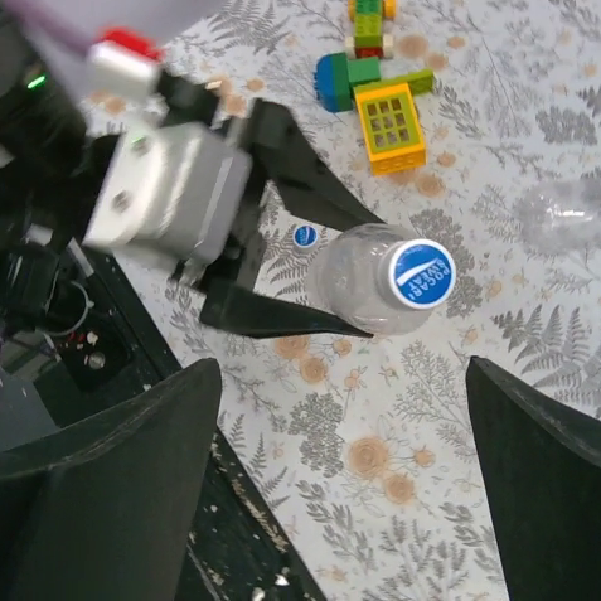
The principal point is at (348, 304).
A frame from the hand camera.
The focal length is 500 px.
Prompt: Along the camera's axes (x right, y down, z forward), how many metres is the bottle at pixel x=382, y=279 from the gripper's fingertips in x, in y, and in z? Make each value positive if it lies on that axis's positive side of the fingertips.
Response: [0.016, -0.030, 0.058]

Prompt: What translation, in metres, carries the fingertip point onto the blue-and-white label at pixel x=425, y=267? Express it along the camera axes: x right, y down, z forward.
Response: [0.032, -0.034, 0.051]

